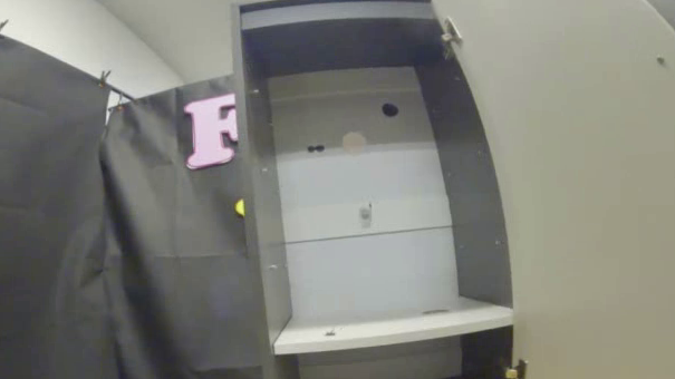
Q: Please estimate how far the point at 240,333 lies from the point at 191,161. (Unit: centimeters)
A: 72.4 centimeters
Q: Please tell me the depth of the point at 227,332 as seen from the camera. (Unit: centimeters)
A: 94.6 centimeters
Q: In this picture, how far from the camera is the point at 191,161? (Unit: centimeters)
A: 123.4 centimeters
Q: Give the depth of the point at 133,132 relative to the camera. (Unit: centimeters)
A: 127.8 centimeters
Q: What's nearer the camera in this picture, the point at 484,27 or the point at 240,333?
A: the point at 484,27
